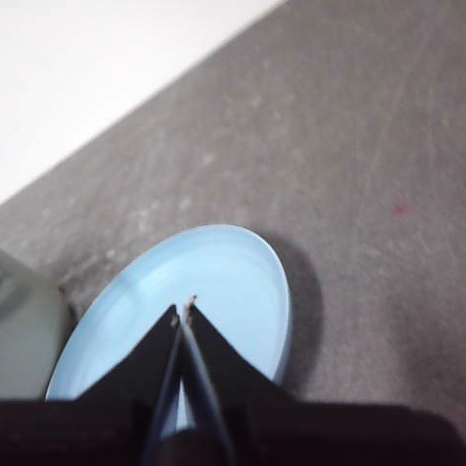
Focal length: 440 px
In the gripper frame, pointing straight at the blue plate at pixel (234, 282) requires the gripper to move down.
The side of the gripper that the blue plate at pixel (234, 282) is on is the right.
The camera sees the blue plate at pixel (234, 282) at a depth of 30.9 cm.
